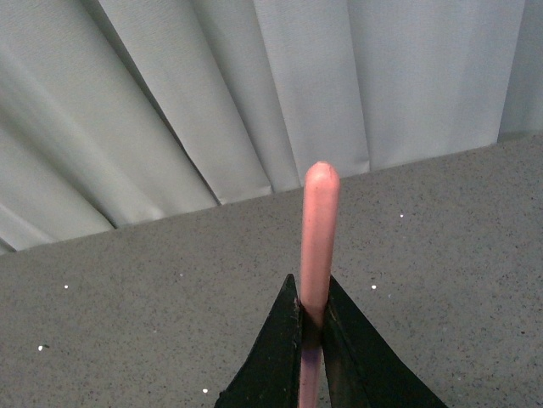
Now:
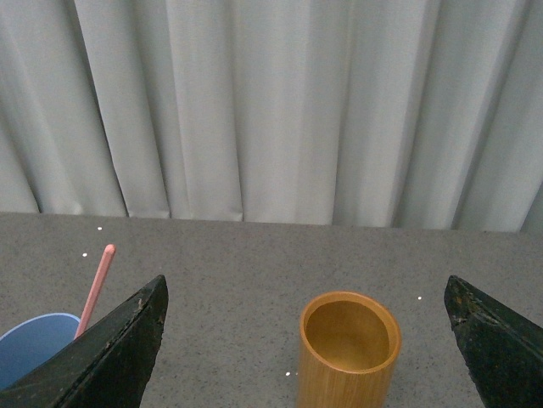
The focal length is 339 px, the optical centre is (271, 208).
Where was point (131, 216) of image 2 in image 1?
[225, 203]
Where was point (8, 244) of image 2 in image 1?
[105, 284]
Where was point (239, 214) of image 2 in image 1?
[366, 163]
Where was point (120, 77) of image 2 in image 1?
[162, 23]
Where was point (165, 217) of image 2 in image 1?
[268, 193]
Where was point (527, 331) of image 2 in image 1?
on the gripper
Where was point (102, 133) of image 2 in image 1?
[157, 115]
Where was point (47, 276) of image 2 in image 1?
[172, 322]
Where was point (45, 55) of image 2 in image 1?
[34, 25]
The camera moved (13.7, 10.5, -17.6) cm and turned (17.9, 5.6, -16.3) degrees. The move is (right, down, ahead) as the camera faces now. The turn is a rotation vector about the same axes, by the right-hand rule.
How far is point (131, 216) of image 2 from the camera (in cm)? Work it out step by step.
Match in image 1: (225, 203)
Lens distortion: small
With the camera's turn undone = (225, 203) rotated by (-17.9, -5.6, 16.3) degrees = (176, 293)
Parallax in y = 293 - 216 = 77 px
Pixels from centre = 293 - 208 = 85 px
Depth = (focal length · move down - pixels from centre · move ahead) / parallax = (339 · 10.5 - 85 · (-17.6)) / 77 = (3559.5 - (-1496)) / 77 = 5055.5 / 77 = 65.7 cm
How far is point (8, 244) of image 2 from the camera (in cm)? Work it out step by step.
Match in image 1: (105, 284)
Lens distortion: small
With the camera's turn undone = (105, 284) rotated by (-17.9, -5.6, 16.3) degrees = (6, 348)
Parallax in y = 348 - 244 = 104 px
Pixels from centre = 348 - 208 = 140 px
Depth = (focal length · move down - pixels from centre · move ahead) / parallax = (339 · 10.5 - 140 · (-17.6)) / 104 = (3559.5 - (-2464)) / 104 = 6023.5 / 104 = 57.9 cm
